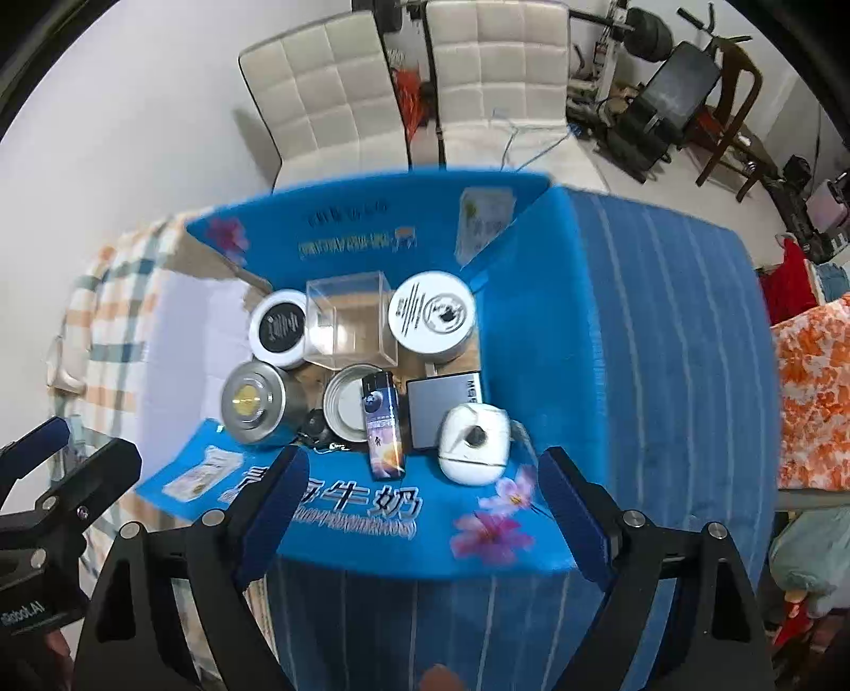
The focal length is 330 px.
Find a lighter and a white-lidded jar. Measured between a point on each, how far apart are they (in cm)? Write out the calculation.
Lighter: pixel (383, 426), depth ~ 23.5 cm
White-lidded jar: pixel (432, 314), depth ~ 24.9 cm
Gap across the image ~ 9.0 cm
Depth gap = 24.9 - 23.5 = 1.4 cm
Distance = sqrt(gap across the image**2 + depth gap**2) = sqrt(9.0**2 + 1.4**2) = 9.1 cm
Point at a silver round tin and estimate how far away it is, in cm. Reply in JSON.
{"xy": [253, 402], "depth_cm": 23.3}
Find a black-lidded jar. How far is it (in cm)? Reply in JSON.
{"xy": [279, 330], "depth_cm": 27.8}
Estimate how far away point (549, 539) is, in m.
0.153
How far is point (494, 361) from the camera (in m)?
0.259
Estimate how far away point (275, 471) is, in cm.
9.4
